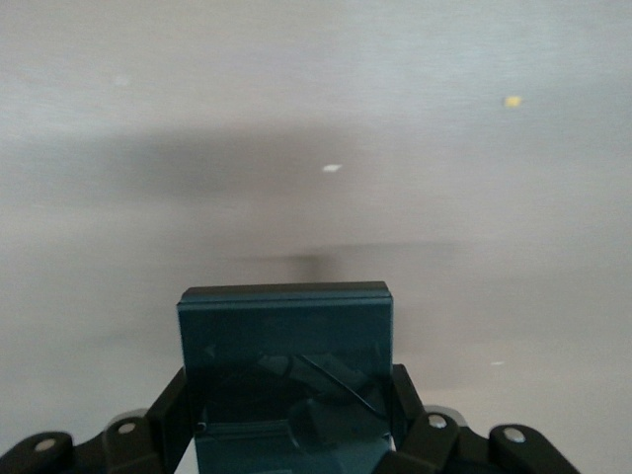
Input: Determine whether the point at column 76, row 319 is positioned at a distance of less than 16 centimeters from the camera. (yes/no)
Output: no
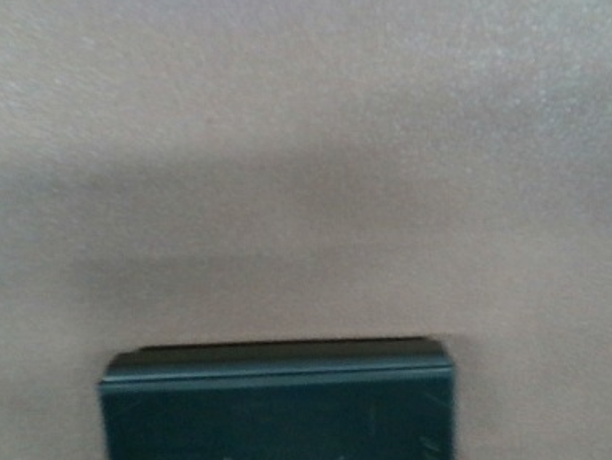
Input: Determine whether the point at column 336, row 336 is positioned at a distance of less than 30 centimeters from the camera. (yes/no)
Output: yes
